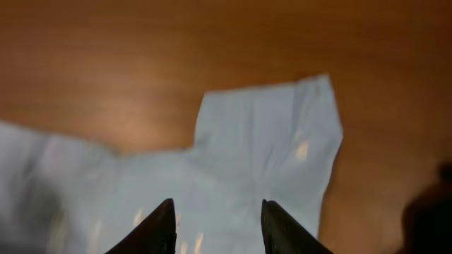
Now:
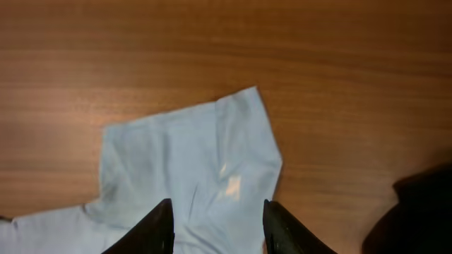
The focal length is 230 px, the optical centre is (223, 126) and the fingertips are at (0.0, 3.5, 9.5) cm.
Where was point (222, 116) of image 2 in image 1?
[299, 96]
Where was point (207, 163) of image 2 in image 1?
[283, 129]
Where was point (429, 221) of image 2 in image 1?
out of view
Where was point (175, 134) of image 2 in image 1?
[260, 105]
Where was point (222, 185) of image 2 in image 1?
[294, 147]
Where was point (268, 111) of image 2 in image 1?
[335, 95]
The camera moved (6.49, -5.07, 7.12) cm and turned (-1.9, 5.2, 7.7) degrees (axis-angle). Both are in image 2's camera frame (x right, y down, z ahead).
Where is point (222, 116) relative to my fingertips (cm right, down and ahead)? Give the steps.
In image 1: (299, 96)
Lens distortion: small
Without the rotation = (299, 96) rotated by (1.9, -5.2, -7.7) degrees = (272, 81)
Parallax in x = 272 - 222 = 50 px
Pixels from centre = 272 - 223 = 49 px
Depth = (focal length * move right - pixels from centre * move ahead) / parallax = (230 * 6.49 - 49 * 7.12) / 50 = (1492.7 - 348.88) / 50 = 1143.82 / 50 = 22.9 cm
Right of the camera = (x - centre x) * depth / focal length = (222 - 223) * 22.9 / 230 = -0.1 cm
Down from the camera = (y - centre y) * depth / focal length = (116 - 126) * 22.9 / 230 = -1.0 cm
From the fingertips = (right, down, depth) - fingertips = (-0.1, -1.0, 22.9) - (0.0, 3.5, 9.5) = (-0.1, -4.5, 13.4) cm
Between the fingers? no
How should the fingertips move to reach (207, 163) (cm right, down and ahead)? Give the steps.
In image 1: (283, 129)
Lens distortion: small
Without the rotation = (283, 129) rotated by (1.9, -5.2, -7.7) degrees = (261, 115)
Parallax in x = 261 - 207 = 54 px
Pixels from centre = 261 - 223 = 38 px
Depth = (focal length * move right - pixels from centre * move ahead) / parallax = (230 * 6.49 - 38 * 7.12) / 54 = (1492.7 - 270.56) / 54 = 1222.14 / 54 = 22.6 cm
Right of the camera = (x - centre x) * depth / focal length = (207 - 223) * 22.6 / 230 = -1.6 cm
Down from the camera = (y - centre y) * depth / focal length = (163 - 126) * 22.6 / 230 = 3.6 cm
From the fingertips = (right, down, depth) - fingertips = (-1.6, 3.6, 22.6) - (0.0, 3.5, 9.5) = (-1.6, 0.1, 13.1) cm
Between the fingers? no
